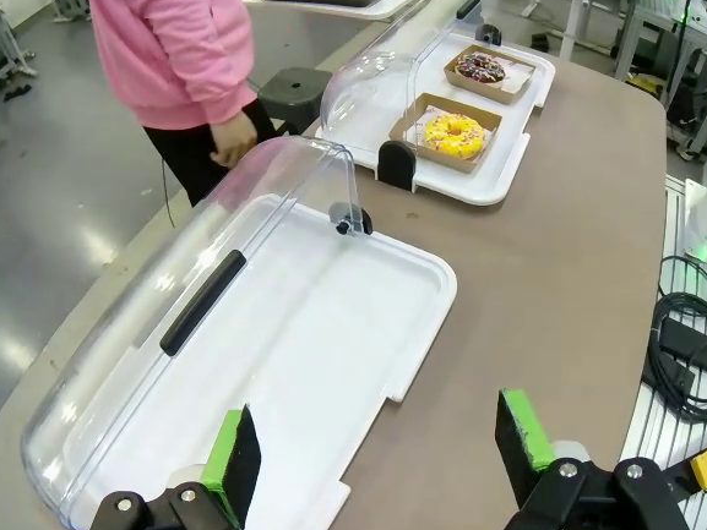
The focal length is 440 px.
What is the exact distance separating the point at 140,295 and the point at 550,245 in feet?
1.629

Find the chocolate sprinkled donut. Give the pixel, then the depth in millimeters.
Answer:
[482,66], 740 millimeters

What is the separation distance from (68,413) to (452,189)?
516 millimetres

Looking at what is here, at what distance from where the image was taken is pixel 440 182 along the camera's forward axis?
1.943ft

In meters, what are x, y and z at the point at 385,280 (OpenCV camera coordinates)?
(0.038, 0.019, 0.533)

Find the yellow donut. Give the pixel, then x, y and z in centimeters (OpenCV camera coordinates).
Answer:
(453, 134), at (15.3, -20.2, 65.0)

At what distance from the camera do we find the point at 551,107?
0.727m

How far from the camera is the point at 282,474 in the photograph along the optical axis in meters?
0.413

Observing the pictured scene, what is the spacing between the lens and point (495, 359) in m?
0.477

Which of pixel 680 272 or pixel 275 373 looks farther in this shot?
pixel 680 272

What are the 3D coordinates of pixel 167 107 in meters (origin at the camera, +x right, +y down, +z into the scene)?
(-0.355, -0.301, 0.758)

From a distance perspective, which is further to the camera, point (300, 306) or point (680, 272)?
point (680, 272)

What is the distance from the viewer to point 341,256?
0.559 m

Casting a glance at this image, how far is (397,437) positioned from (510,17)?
3155 millimetres

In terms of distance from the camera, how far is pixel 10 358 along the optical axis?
1.538m

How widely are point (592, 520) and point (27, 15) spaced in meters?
6.361

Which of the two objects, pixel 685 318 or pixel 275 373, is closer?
pixel 275 373

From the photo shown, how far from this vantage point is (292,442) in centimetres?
43.2

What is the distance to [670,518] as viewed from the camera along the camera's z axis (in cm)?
6.6
